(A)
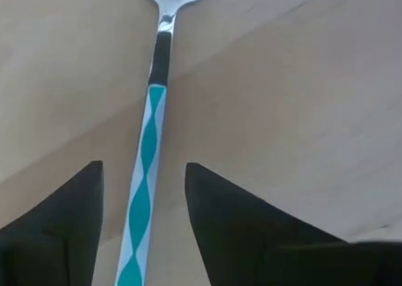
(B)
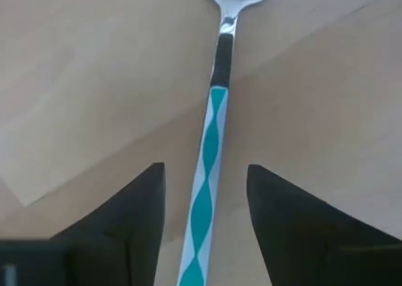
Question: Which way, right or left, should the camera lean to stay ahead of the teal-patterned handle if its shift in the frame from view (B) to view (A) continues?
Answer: Left

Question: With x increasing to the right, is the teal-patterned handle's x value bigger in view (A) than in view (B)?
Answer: No

